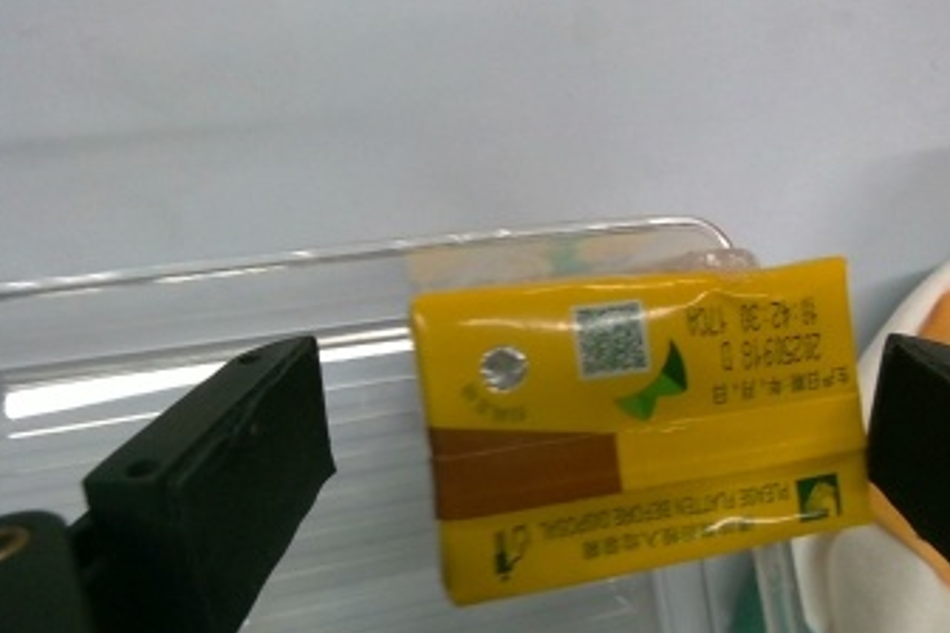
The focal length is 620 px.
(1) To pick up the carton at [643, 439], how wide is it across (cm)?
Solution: 6.4 cm
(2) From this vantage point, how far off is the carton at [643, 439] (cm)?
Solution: 9.9 cm
